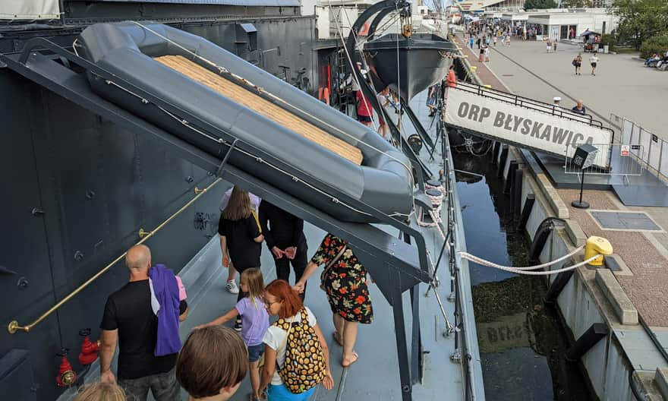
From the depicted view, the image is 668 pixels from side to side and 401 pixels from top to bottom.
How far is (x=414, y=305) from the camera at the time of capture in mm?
5086

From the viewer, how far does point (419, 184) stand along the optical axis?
345 inches

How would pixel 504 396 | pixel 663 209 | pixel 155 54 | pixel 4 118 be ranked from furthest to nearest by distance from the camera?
1. pixel 663 209
2. pixel 504 396
3. pixel 155 54
4. pixel 4 118

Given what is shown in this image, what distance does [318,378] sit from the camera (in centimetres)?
414

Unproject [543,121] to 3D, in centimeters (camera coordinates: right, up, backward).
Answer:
(548, 206, -1606)

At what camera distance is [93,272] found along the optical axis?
199 inches

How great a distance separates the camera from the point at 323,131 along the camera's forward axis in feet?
18.2

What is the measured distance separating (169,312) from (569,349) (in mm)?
8094

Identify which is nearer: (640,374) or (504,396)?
(640,374)

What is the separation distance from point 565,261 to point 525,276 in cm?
304

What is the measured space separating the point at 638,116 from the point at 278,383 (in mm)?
23042

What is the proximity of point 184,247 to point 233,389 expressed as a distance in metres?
4.57

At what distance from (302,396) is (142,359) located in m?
1.10

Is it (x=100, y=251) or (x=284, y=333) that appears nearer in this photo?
(x=284, y=333)

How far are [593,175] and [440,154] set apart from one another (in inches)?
154

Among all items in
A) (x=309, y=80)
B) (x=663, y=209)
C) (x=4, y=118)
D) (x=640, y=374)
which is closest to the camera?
(x=4, y=118)

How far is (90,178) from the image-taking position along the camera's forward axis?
199 inches

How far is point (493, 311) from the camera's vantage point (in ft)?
43.1

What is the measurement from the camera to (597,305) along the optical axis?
9188 millimetres

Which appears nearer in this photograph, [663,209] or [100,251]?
[100,251]

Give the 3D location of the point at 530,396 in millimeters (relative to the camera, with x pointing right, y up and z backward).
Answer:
(3275, -3275, -10234)

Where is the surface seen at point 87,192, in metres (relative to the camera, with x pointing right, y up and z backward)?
(-2.00, 0.06, -4.98)

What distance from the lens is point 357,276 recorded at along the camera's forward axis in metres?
5.02
